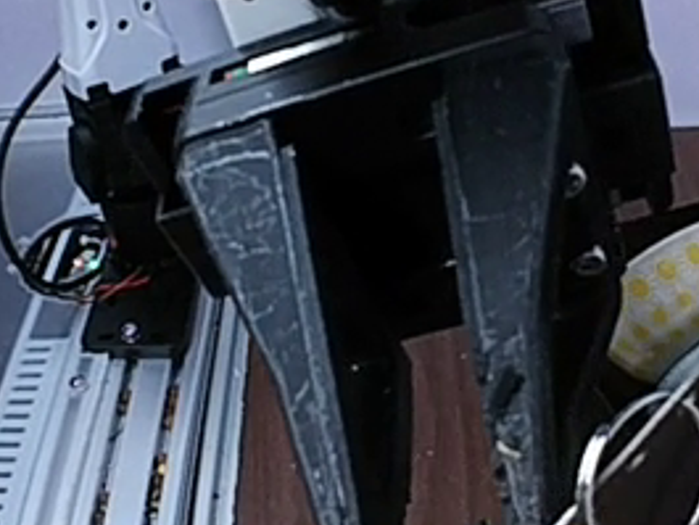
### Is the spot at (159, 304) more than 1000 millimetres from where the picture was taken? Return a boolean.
false

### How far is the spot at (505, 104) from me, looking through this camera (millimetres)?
136 millimetres from the camera.

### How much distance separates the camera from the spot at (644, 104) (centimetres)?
It's 17 centimetres away.

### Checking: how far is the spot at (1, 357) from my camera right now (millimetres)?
Approximately 555 millimetres.

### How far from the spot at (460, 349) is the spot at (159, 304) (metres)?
approx 0.19 metres

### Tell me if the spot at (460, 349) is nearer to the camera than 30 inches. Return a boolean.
true

